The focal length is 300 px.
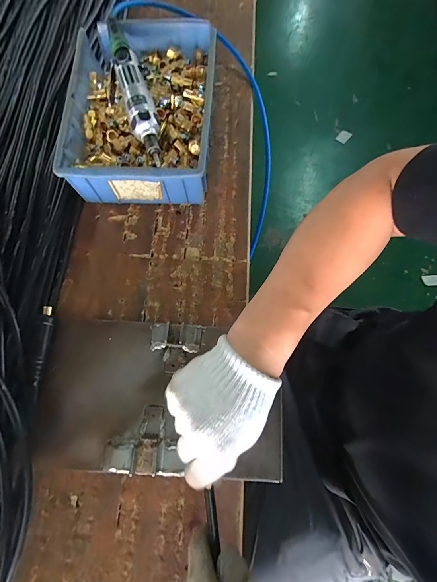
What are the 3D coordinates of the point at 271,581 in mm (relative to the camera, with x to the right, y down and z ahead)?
(69, 378, 389)

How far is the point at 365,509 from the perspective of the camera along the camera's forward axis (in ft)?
1.33

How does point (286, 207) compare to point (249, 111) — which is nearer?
point (249, 111)

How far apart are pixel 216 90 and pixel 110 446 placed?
59.6 cm

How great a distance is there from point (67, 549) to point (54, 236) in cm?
39.5

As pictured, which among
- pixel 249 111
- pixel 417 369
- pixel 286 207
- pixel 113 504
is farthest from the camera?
pixel 286 207

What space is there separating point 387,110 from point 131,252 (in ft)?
5.33

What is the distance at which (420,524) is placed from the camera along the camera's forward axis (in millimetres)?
270

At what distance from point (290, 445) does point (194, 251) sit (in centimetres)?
33.8

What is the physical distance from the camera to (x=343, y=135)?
1.42 m

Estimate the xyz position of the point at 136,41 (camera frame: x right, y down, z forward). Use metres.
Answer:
(-0.136, -0.414, 0.498)

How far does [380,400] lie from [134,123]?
0.46 meters

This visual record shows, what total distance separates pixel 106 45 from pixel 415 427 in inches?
26.29

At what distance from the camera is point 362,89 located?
146.5 centimetres

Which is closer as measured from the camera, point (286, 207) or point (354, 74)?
point (286, 207)

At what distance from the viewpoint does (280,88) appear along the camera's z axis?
59.17 inches

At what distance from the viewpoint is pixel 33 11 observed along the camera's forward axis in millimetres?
587

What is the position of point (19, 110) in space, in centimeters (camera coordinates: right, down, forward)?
(-34.7, -31.5, 52.2)

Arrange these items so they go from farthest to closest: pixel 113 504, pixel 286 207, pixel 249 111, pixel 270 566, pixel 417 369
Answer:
1. pixel 286 207
2. pixel 249 111
3. pixel 270 566
4. pixel 113 504
5. pixel 417 369

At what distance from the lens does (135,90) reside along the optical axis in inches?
16.09

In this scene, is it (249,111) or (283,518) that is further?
(249,111)

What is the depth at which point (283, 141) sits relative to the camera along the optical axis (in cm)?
139.6

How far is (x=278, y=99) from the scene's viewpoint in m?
1.48
